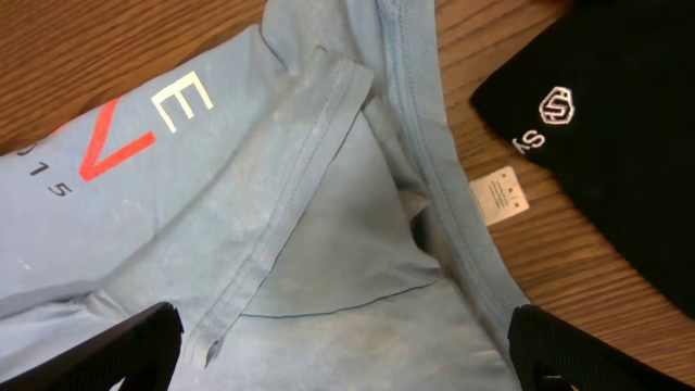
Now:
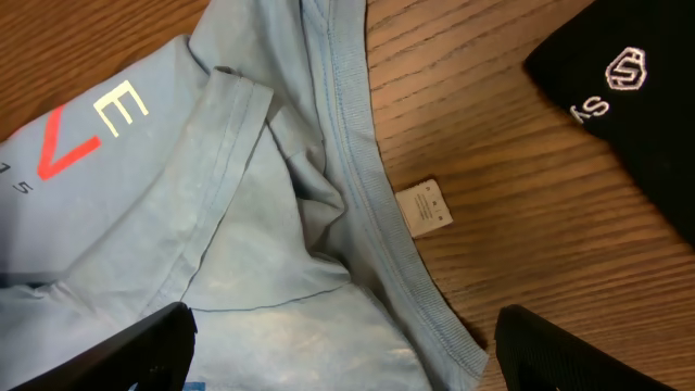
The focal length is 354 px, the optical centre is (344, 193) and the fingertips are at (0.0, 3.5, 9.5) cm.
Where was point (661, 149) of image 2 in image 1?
[593, 175]
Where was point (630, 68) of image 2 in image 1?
[560, 105]
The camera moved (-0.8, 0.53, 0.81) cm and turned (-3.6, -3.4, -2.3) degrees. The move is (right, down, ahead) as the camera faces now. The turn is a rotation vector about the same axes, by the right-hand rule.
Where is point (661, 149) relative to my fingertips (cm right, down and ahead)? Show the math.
Same point in image 1: (593, 175)
Lens distortion: small
Corrected for the turn = (593, 175) rotated by (3.6, 3.4, 2.3) degrees = (628, 162)
Shift in x = 628 − 661 = -33 px
Pixels from centre = 628 − 344 = 284 px
Depth = (focal length × move right − pixels from centre × move ahead) ÷ shift = (354 × (-0.8) − 284 × 0.81) ÷ (-33) = (-283.2 − 230.04) ÷ (-33) = -513.24 ÷ (-33) = 15.6 cm
Right of the camera ≈ 14.2 cm
Down from the camera ≈ -2.0 cm
From the fingertips = (right, down, depth) − fingertips = (14.2, -2.0, 15.6) − (0.0, 3.5, 9.5) = (14.2, -5.5, 6.1) cm
Would the fingertips close on that exact spot? no
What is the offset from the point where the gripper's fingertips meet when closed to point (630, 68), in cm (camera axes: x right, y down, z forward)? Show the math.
Same point in image 1: (560, 105)
Lens distortion: small
Corrected for the turn = (560, 105) rotated by (3.6, 3.4, 2.3) degrees = (598, 87)
Shift in x = 598 − 630 = -32 px
Pixels from centre = 598 − 344 = 254 px
Depth = (focal length × move right − pixels from centre × move ahead) ÷ shift = (354 × (-0.8) − 254 × 0.81) ÷ (-32) = (-283.2 − 205.74) ÷ (-32) = -488.94 ÷ (-32) = 15.3 cm
Right of the camera ≈ 12.6 cm
Down from the camera ≈ -5.5 cm
From the fingertips = (right, down, depth) − fingertips = (12.6, -5.5, 15.3) − (0.0, 3.5, 9.5) = (12.6, -9.0, 5.8) cm
Would the fingertips close on that exact spot? no
